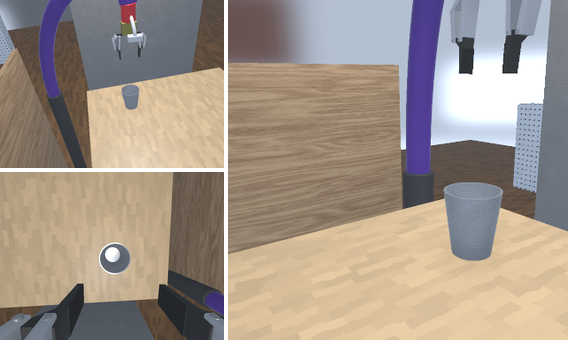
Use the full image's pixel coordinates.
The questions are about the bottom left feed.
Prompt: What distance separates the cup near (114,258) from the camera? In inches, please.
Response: 14.6

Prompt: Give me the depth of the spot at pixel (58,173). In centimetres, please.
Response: 32.8

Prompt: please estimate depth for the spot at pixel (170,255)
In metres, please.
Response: 0.807

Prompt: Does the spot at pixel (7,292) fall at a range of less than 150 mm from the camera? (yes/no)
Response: No.

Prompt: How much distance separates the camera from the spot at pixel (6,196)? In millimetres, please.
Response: 327

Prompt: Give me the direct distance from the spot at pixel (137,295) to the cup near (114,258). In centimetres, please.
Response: 18.2

